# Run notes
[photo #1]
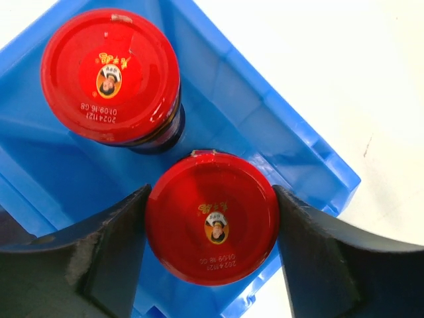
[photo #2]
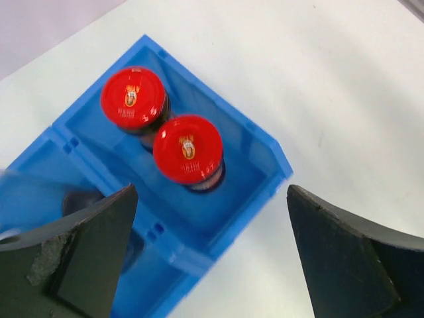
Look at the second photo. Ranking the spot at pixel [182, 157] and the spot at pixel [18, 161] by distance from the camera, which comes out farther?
spot at pixel [18, 161]

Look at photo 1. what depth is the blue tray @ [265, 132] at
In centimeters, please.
19.8

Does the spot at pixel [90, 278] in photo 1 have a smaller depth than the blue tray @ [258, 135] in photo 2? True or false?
true

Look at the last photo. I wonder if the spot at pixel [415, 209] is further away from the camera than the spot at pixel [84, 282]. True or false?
true

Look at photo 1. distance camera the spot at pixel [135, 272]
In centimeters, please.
12.1

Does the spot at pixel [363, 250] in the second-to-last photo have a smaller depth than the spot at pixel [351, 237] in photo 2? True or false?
true

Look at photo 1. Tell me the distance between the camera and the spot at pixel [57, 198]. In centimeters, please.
15.1

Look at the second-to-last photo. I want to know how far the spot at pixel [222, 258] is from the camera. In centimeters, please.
11.2

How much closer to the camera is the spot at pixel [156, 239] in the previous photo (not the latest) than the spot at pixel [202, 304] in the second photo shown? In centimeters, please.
22.5

